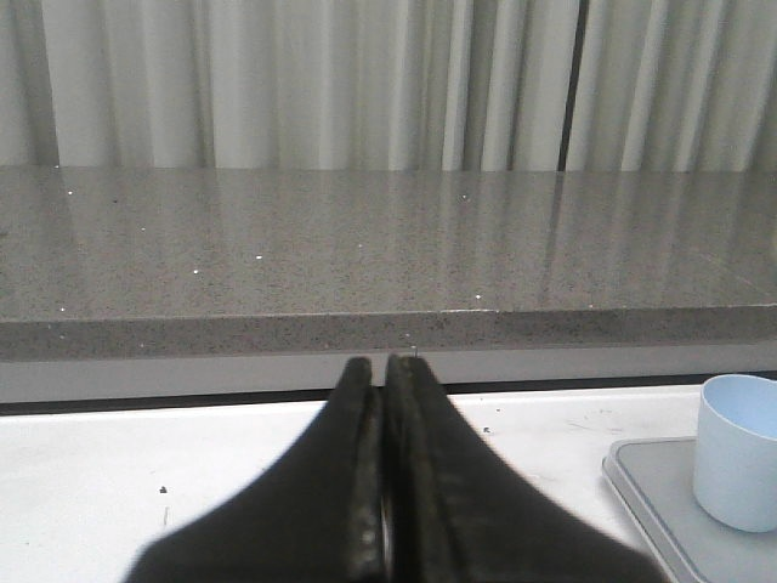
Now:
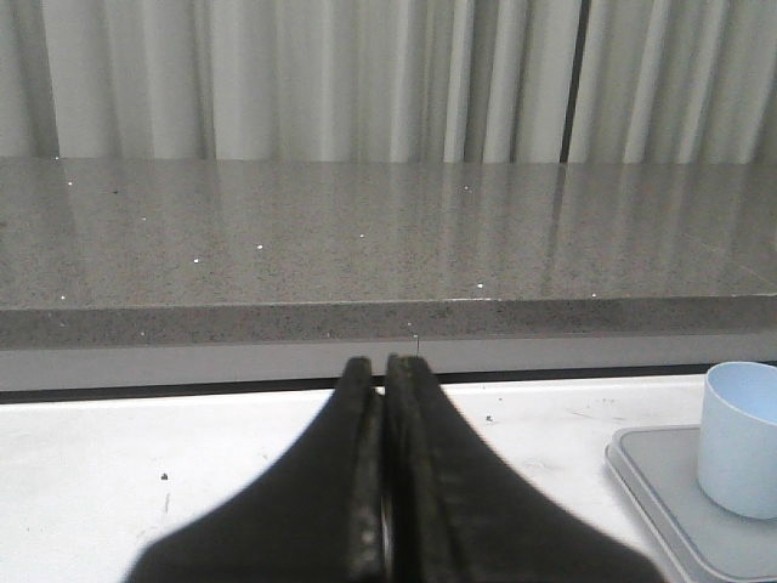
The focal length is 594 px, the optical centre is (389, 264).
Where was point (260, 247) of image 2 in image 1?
[259, 257]
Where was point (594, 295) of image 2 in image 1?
[591, 306]
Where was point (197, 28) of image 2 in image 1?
[196, 37]
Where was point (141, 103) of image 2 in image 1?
[140, 112]
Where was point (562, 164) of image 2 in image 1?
[560, 172]
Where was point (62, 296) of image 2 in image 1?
[62, 308]
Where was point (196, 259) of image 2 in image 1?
[195, 270]
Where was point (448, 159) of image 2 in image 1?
[447, 167]
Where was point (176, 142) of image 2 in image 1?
[176, 150]
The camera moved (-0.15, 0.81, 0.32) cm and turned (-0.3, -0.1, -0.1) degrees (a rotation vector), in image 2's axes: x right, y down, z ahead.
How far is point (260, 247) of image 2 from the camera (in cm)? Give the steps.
Same point in image 1: (259, 257)
Lens distortion: small
With the camera's turn undone = (259, 257) rotated by (0.3, 0.1, 0.1) degrees = (260, 254)
Parallax in y = 254 - 247 = 7 px, too small to triangulate
Estimated depth: about 68.7 cm
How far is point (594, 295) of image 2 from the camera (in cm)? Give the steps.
Same point in image 1: (591, 306)
Lens distortion: small
With the camera's turn undone = (591, 306) rotated by (0.3, 0.1, 0.1) degrees = (592, 303)
Parallax in y = 303 - 295 = 8 px, too small to triangulate
Estimated depth: about 58.5 cm
